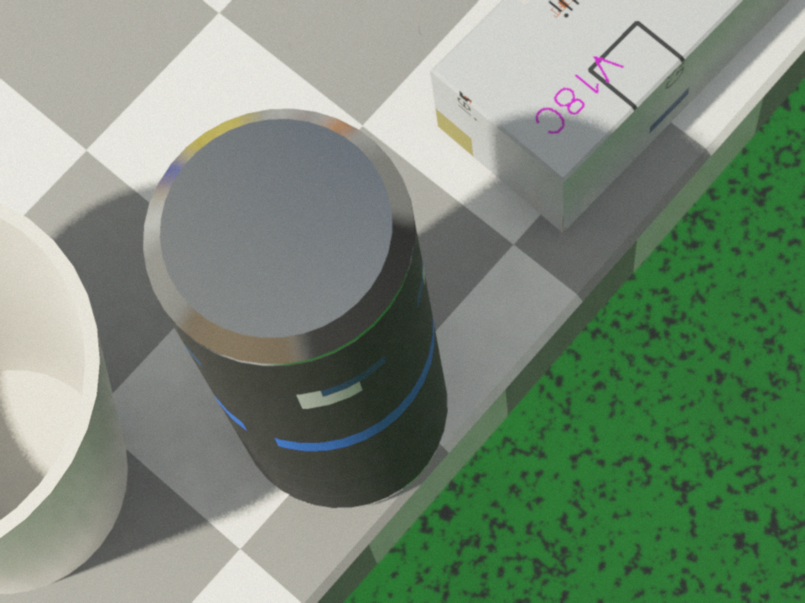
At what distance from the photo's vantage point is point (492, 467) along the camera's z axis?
1274 mm

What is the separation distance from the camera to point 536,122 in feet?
1.62

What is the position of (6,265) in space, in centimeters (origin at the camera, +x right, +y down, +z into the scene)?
(-9.1, -0.8, 46.0)

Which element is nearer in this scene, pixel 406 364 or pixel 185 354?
pixel 406 364

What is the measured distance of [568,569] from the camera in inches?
49.23

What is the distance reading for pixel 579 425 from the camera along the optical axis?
50.36 inches

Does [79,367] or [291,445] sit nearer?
[291,445]

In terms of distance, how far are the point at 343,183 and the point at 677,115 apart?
16.9 cm

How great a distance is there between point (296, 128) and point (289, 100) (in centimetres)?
15.1

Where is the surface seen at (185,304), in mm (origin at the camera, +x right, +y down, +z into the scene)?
(-41, 1, 383)

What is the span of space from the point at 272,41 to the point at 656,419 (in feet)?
2.52

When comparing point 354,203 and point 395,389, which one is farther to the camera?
point 395,389

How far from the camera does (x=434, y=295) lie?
1.709 ft

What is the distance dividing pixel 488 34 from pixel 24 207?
0.13 meters

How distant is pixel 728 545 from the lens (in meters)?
1.25

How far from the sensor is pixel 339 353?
0.38 metres

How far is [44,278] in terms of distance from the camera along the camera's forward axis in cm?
45.0
